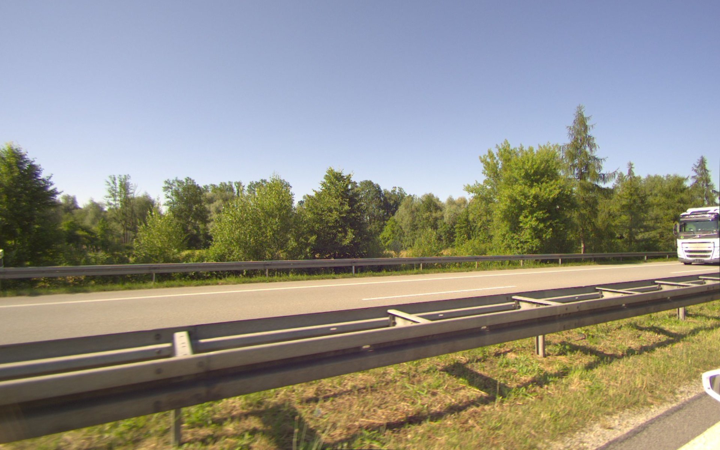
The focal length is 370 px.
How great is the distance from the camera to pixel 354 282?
12.9 m

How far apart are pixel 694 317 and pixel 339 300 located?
6.68m

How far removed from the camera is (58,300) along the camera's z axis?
9.15 metres

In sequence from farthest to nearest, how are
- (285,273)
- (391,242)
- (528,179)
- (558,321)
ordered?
(528,179) > (391,242) > (285,273) > (558,321)

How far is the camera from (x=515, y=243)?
93.5ft

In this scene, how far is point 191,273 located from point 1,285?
19.8 ft

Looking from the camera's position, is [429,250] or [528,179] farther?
[528,179]

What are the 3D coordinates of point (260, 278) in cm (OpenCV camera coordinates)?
(-399, 189, 1437)

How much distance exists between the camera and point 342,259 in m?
16.7

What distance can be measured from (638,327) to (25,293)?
14618 millimetres

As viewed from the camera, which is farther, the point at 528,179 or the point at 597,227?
the point at 597,227

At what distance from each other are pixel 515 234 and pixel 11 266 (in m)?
27.6

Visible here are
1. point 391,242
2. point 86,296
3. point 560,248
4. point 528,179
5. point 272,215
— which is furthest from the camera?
point 560,248

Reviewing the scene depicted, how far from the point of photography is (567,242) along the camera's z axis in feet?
103

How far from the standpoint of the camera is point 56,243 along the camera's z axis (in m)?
15.2

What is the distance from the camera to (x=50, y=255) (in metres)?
14.7

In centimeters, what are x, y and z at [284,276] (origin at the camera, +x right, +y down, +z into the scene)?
(-316, 190, 1499)

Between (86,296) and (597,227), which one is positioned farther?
(597,227)

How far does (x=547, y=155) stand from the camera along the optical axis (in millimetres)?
26834

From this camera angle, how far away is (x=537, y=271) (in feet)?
56.8

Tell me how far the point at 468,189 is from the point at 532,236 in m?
34.9

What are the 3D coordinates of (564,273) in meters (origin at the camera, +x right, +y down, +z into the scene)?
(8.78, 1.91, 16.06)

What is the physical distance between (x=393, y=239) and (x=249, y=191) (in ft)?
28.5
